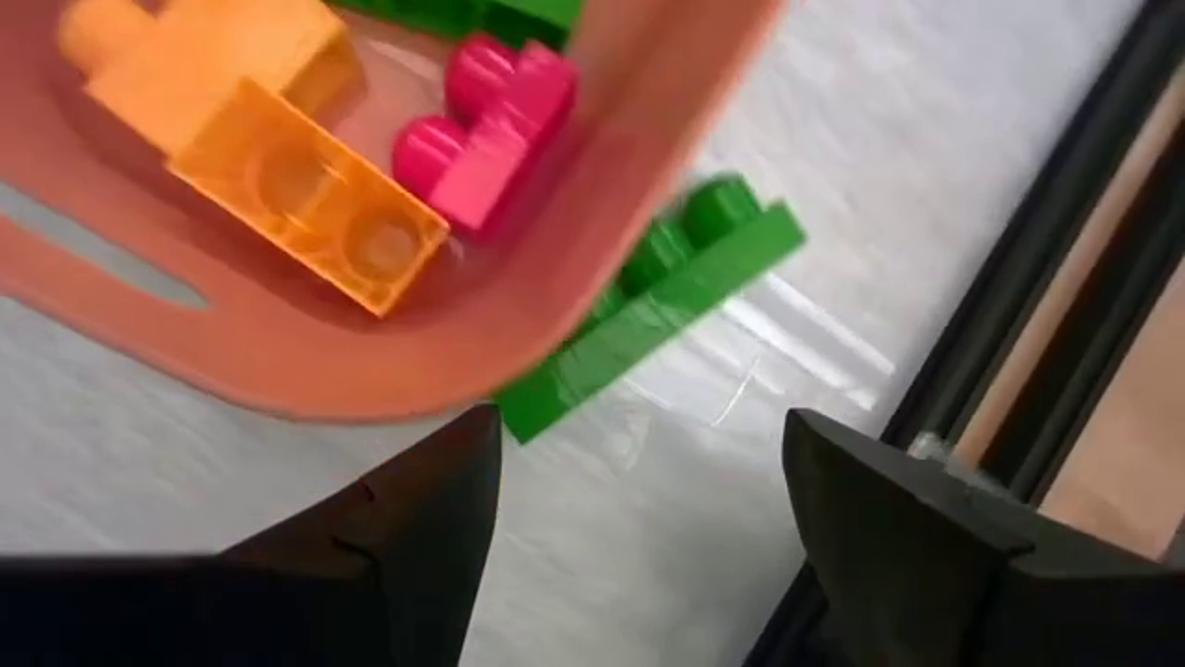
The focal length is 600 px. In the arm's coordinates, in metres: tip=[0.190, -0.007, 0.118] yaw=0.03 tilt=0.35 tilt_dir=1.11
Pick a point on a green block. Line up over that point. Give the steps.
Green block: at (619, 336)
Going straight down, the gripper lands at: (573, 370)
Error right in the image ≈ 0.017 m
Error up in the image ≈ 0.011 m
Image right, in the arm's axes = (cos(yaw), sin(yaw)) = (cos(0.03), sin(0.03)) = (1.000, 0.030)
Image up, in the arm's axes = (-sin(yaw), cos(yaw)) = (-0.030, 1.000)
Move = error right × image right + error up × image up = 0.017 × (1.000, 0.030) + 0.011 × (-0.030, 1.000) = (0.017, 0.012) m
New position = tip + move = (0.190, -0.007) + (0.017, 0.012) = (0.207, 0.005) m
Length of the move = √(0.017² + 0.012²) = 0.021 m
Lined up before moving (within 0.02 m)? 0.021 ≥ 0.02, so no
